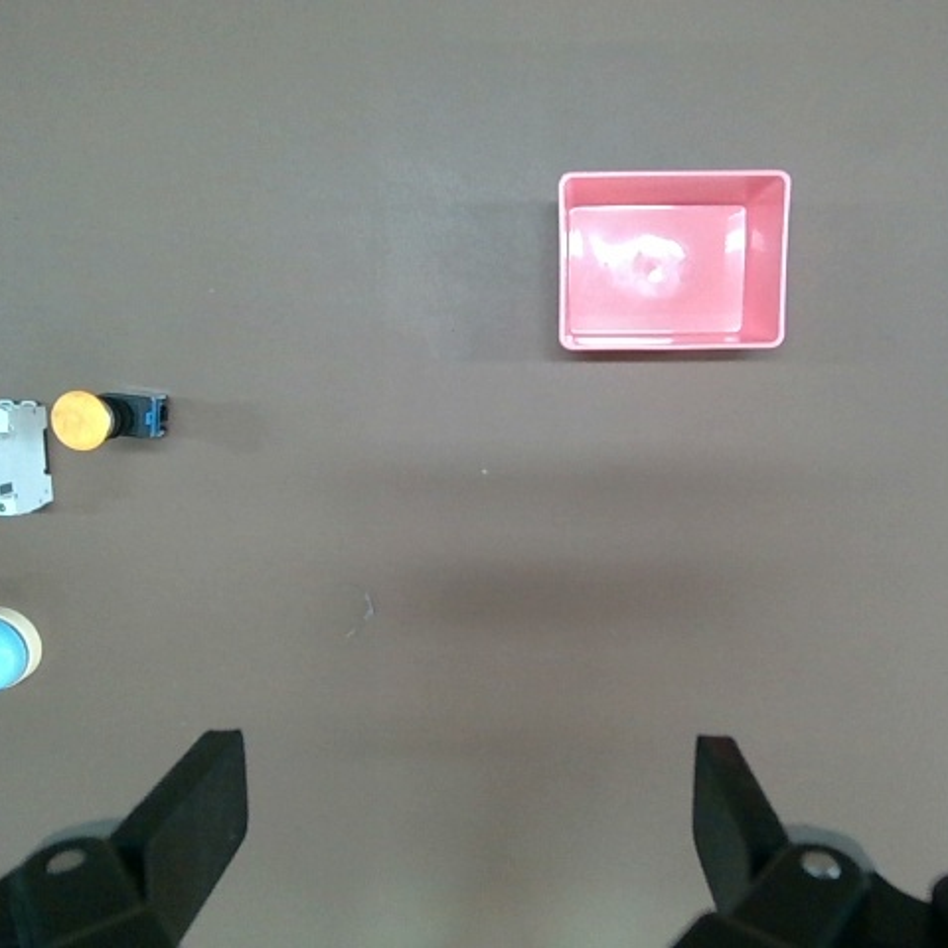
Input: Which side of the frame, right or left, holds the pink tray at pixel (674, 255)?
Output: right
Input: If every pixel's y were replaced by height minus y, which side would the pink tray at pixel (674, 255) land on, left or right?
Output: right
